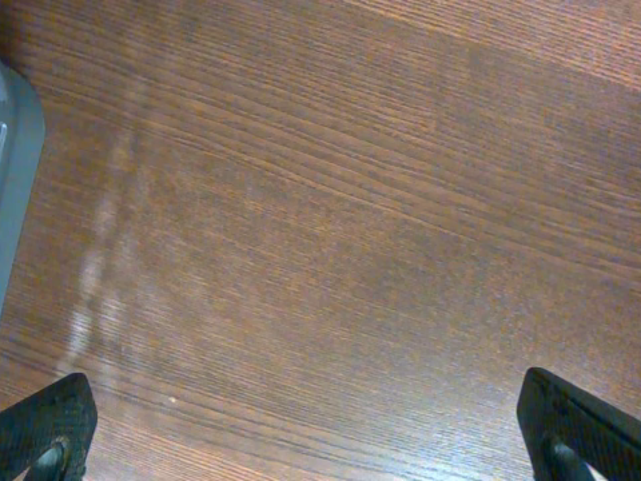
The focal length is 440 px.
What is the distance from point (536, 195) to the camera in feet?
0.82

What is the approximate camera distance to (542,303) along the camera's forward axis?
255mm

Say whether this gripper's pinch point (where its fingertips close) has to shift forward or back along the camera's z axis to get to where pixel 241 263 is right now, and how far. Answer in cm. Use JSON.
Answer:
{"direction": "forward", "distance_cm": 16.7}

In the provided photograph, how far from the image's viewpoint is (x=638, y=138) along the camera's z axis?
24.6cm

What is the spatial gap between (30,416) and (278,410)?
20.8 cm

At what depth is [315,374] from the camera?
0.26 m

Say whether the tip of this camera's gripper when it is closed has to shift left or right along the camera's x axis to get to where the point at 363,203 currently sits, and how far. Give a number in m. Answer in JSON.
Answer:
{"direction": "right", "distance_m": 0.029}

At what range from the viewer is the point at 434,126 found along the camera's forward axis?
0.25 metres

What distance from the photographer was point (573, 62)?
246 mm

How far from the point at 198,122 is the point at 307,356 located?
15.5 cm

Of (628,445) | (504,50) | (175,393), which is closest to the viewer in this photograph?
(628,445)

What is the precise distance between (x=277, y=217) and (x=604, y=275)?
7.58 inches

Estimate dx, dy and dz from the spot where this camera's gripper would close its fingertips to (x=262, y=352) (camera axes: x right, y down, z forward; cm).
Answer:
(-3.2, 3.4, 16.9)

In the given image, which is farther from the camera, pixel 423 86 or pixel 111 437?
pixel 111 437

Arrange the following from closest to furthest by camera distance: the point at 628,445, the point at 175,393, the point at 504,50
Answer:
the point at 628,445 < the point at 504,50 < the point at 175,393

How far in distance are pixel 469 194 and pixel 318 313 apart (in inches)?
4.43

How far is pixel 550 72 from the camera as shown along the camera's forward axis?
0.25 m

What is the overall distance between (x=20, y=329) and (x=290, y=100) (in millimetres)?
224

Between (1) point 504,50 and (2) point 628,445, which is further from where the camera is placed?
(1) point 504,50

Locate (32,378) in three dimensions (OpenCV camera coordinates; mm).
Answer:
(-186, 89, 272)

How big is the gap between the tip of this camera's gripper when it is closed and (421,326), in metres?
0.18

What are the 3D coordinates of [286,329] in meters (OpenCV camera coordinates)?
(-0.021, 0.054, 0.263)

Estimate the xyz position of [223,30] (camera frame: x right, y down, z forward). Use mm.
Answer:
(-57, -124, 254)

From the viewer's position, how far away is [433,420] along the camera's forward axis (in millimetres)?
261

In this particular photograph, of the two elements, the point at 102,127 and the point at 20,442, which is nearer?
the point at 20,442

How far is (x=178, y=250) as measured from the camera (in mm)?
263

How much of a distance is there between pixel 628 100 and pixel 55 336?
37.0 cm
